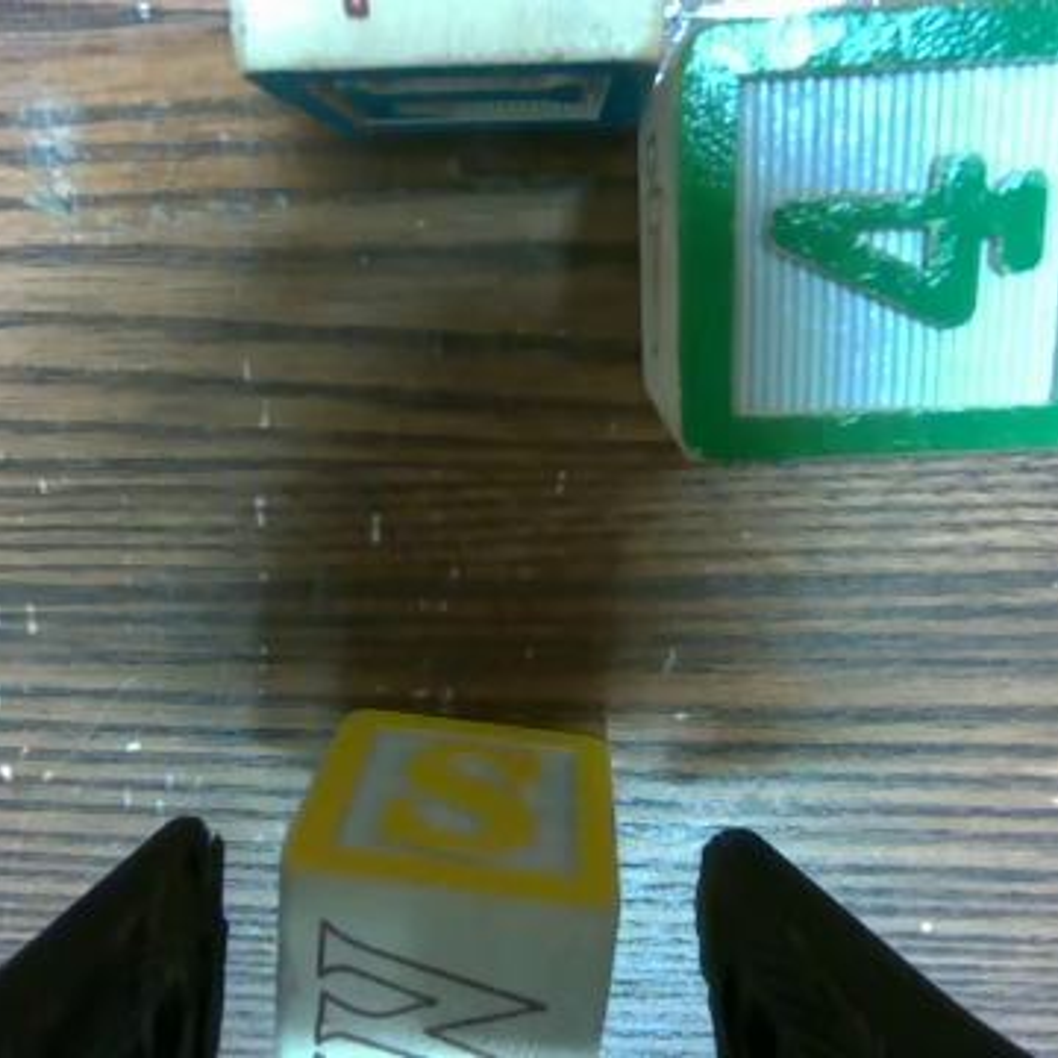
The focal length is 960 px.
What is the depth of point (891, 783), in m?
0.107
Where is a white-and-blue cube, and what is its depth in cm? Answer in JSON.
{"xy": [448, 45], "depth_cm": 6.3}
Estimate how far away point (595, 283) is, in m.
0.096
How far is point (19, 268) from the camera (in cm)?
9.9
